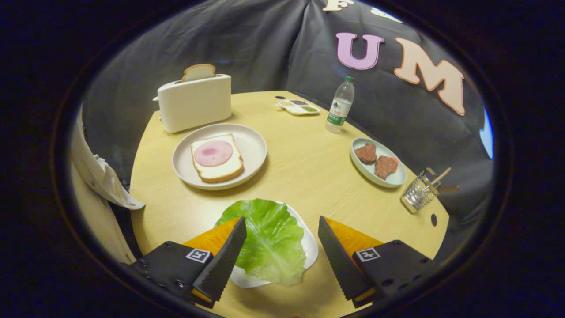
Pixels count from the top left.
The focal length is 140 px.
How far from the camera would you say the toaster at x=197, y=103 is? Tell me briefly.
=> 11.9 inches or so.
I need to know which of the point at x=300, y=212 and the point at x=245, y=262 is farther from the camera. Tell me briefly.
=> The point at x=300, y=212.
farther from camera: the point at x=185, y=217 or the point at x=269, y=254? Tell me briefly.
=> The point at x=185, y=217.
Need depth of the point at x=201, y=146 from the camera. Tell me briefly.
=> Somewhere near 11.0 inches.
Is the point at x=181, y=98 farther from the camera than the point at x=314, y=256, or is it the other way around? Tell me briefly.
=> The more distant is the point at x=181, y=98.
